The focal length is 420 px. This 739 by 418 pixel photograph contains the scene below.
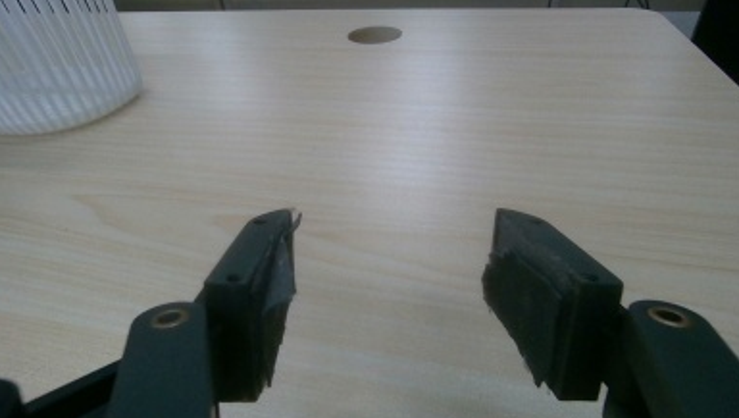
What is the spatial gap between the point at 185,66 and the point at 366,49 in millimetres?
160

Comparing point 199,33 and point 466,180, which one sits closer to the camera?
point 466,180

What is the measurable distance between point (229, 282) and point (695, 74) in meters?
0.369

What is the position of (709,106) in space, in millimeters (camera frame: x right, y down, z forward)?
(211, -63, 266)

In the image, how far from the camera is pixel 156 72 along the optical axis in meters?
0.355

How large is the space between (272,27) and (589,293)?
0.447 m

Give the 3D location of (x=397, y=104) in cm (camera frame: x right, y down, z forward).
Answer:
(1.8, -7.0, 28.2)

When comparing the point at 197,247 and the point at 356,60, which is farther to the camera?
the point at 356,60

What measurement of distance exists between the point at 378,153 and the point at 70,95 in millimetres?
208

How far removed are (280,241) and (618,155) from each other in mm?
210

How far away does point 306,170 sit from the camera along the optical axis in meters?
0.225

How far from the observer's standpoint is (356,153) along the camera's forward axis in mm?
236

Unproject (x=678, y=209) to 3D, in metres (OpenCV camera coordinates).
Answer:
(0.138, 0.000, 0.190)

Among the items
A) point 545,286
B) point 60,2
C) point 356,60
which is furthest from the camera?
point 356,60

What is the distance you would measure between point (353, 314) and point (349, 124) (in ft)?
0.477

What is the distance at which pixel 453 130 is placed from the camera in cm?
25.3

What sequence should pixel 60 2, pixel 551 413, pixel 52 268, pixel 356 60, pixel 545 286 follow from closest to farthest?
pixel 545 286 → pixel 551 413 → pixel 52 268 → pixel 60 2 → pixel 356 60

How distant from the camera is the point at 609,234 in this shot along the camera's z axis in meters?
0.179

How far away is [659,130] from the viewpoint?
0.247 metres

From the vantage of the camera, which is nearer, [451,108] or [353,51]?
[451,108]

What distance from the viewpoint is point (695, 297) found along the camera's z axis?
154 mm

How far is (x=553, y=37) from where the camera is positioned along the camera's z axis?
0.377 meters

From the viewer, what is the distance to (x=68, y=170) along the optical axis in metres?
0.235
